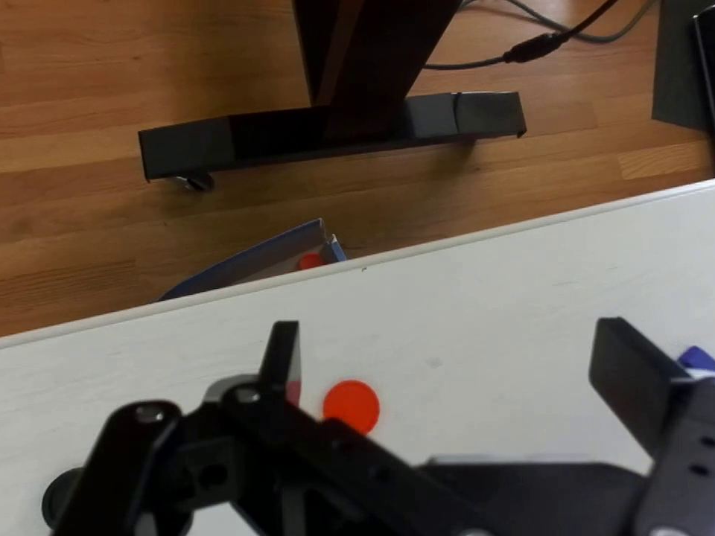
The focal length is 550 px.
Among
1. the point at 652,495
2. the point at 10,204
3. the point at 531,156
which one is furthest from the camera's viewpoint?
the point at 531,156

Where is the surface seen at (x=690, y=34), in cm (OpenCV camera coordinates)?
(71.3, -50.1, 118.9)

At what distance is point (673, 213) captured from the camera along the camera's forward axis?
37.2 centimetres

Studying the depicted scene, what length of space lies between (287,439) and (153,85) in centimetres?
100.7

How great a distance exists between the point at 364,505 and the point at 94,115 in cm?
102.1

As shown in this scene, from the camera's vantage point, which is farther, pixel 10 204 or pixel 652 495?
pixel 10 204

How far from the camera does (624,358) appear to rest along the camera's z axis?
0.468 ft

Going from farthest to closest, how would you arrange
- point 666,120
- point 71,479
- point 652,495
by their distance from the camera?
point 666,120, point 71,479, point 652,495

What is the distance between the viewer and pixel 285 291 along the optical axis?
314 mm

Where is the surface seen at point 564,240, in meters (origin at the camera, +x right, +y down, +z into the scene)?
(0.133, -0.018, 0.354)

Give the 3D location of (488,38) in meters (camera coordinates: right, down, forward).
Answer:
(0.263, -0.461, 1.104)

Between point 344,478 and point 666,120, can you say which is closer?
point 344,478

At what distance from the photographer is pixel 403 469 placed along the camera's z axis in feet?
0.283

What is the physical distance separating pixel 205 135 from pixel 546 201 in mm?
646

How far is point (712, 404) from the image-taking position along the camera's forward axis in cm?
11.0

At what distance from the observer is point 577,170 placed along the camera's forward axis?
1086 mm

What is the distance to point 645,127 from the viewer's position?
113.1 cm

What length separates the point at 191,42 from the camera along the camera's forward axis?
3.256ft

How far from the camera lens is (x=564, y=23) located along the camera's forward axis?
1142 mm

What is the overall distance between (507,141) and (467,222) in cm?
18.8

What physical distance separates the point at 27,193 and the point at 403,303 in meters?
0.830

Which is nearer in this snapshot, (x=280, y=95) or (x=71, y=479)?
(x=71, y=479)

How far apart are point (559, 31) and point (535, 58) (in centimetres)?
9.1
